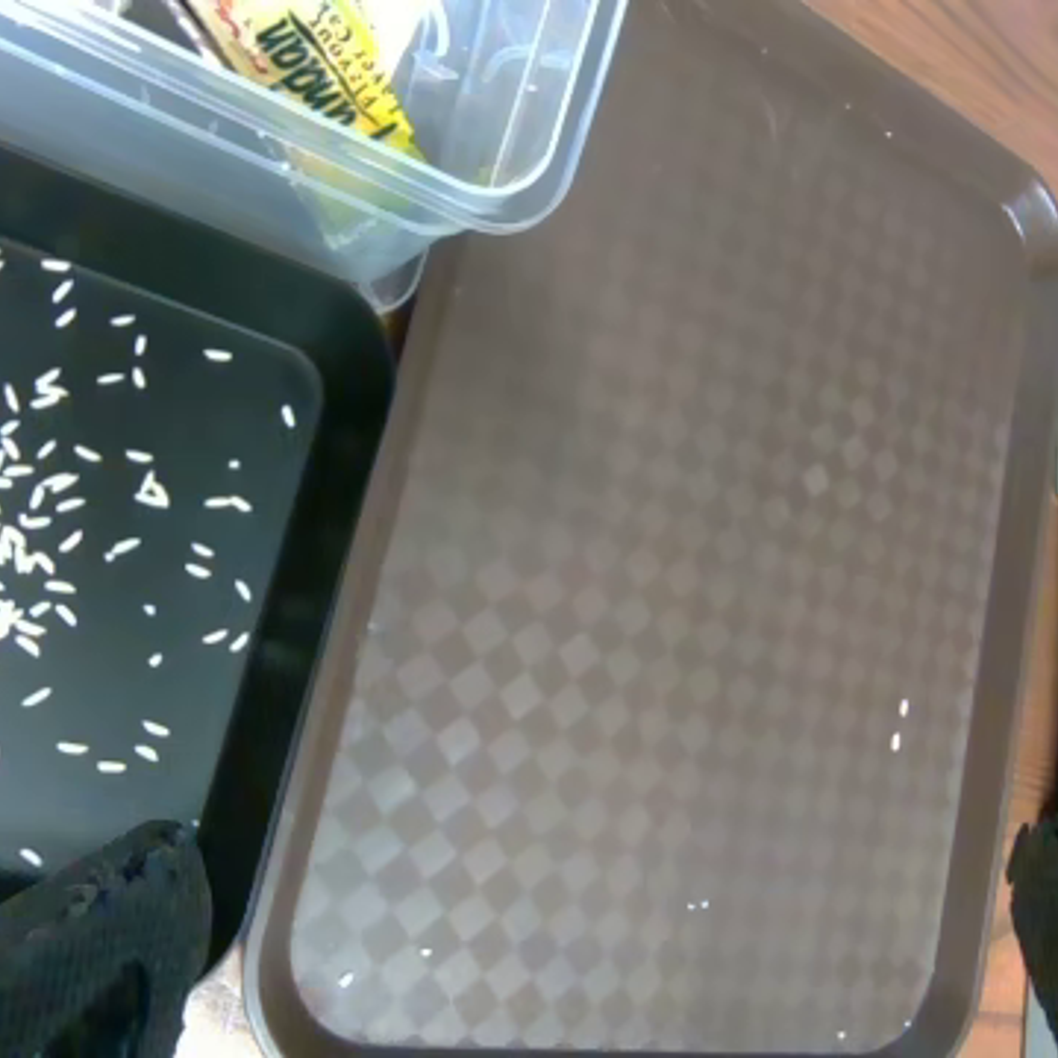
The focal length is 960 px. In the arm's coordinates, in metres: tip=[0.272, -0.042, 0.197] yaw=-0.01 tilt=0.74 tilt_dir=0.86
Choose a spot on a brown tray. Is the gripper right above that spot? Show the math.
Brown tray: at (639, 841)
Spot straight below the gripper: (235, 701)
Offset right in the image ≈ 0.136 m
Offset up in the image ≈ -0.054 m
Image right, in the arm's axes = (cos(yaw), sin(yaw)) = (cos(-0.01), sin(-0.01)) = (1.000, -0.010)
Image up, in the arm's axes = (-sin(yaw), cos(yaw)) = (0.010, 1.000)
Move = offset right · image right + offset up · image up = 0.136 · (1.000, -0.010) + (-0.054) · (0.010, 1.000) = (0.135, -0.055) m
Goal = tip + move = (0.272, -0.042) + (0.135, -0.055) = (0.407, -0.097) m
Length of the move = √(0.135² + (-0.055)²) = 0.146 m
Lined up (within 0.02 m)? 0.146 ≥ 0.02, so no
